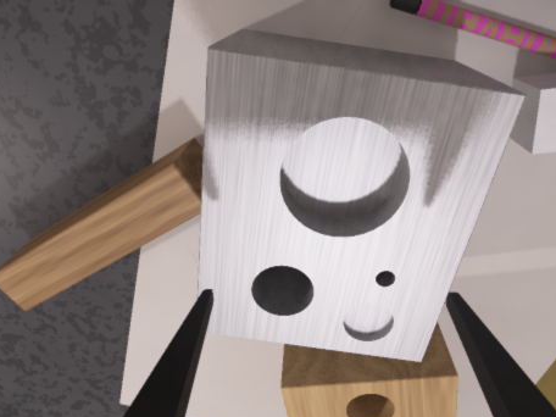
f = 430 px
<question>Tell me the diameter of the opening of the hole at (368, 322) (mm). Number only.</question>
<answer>21</answer>
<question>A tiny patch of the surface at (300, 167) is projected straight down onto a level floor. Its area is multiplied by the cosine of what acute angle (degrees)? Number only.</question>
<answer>0</answer>
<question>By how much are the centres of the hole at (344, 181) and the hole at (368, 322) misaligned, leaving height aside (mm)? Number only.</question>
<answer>66</answer>
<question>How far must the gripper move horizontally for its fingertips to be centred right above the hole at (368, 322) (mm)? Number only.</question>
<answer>44</answer>
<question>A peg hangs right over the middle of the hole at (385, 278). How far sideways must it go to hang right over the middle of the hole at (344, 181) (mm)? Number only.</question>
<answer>45</answer>
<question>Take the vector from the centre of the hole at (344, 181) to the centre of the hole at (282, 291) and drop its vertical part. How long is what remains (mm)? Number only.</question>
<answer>54</answer>
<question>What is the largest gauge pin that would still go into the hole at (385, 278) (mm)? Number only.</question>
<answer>8</answer>
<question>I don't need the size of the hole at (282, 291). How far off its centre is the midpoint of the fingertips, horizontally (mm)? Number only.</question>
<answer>30</answer>
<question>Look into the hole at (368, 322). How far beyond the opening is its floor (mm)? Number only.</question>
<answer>4</answer>
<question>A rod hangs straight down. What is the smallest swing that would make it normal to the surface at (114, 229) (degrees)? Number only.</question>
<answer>0</answer>
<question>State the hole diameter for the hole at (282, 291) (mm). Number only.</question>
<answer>26</answer>
